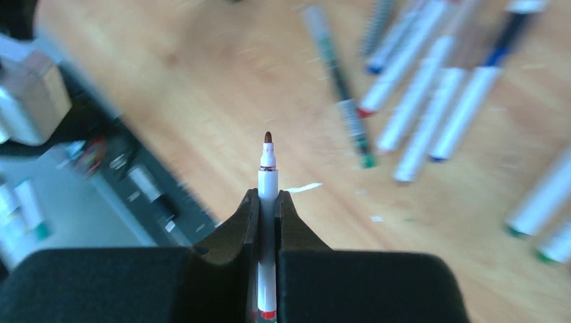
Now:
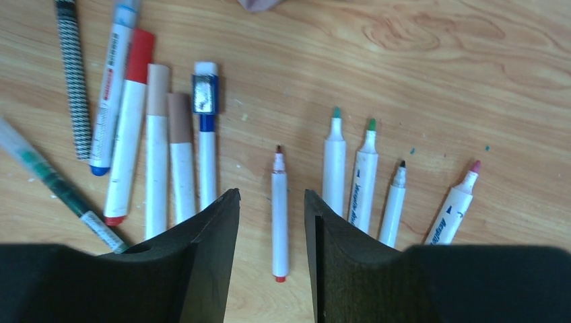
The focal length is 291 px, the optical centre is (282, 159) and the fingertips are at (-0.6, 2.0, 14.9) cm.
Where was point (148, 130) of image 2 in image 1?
[434, 49]
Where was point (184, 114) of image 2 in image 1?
[478, 46]
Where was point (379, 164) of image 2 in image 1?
out of view
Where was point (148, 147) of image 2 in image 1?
[426, 64]
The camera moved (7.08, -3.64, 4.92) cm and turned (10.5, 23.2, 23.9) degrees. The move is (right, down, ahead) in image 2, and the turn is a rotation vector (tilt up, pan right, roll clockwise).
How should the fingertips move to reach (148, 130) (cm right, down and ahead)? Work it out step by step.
Same point in image 1: (434, 49)
Lens distortion: small
With the camera's turn undone = (434, 49) rotated by (-10.5, -23.2, -23.9) degrees = (265, 91)
Parallax in x = 265 - 148 = 117 px
Pixels from centre = 265 - 282 = -17 px
Depth = (focal length × move right - pixels from centre × move ahead) / parallax = (291 × 7.08 - (-17) × 4.92) / 117 = (2060.28 - (-83.64)) / 117 = 2143.92 / 117 = 18.3 cm
Right of the camera = (x - centre x) × depth / focal length = (148 - 282) × 18.3 / 291 = -8.4 cm
Down from the camera = (y - centre y) × depth / focal length = (130 - 159) × 18.3 / 291 = -1.8 cm
From the fingertips = (right, down, depth) - fingertips = (-8.4, -1.8, 18.3) - (-0.6, 2.0, 14.9) = (-7.8, -3.8, 3.4) cm
Between the fingers? no
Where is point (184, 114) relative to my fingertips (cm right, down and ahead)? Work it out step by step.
Same point in image 1: (478, 46)
Lens distortion: small
With the camera's turn undone = (478, 46) rotated by (-10.5, -23.2, -23.9) degrees = (295, 79)
Parallax in x = 295 - 184 = 111 px
Pixels from centre = 295 - 282 = 13 px
Depth = (focal length × move right - pixels from centre × move ahead) / parallax = (291 × 7.08 - 13 × 4.92) / 111 = (2060.28 - 63.96) / 111 = 1996.32 / 111 = 18.0 cm
Right of the camera = (x - centre x) × depth / focal length = (184 - 282) × 18.0 / 291 = -6.1 cm
Down from the camera = (y - centre y) × depth / focal length = (114 - 159) × 18.0 / 291 = -2.8 cm
From the fingertips = (right, down, depth) - fingertips = (-6.1, -2.8, 18.0) - (-0.6, 2.0, 14.9) = (-5.5, -4.8, 3.1) cm
Between the fingers? no
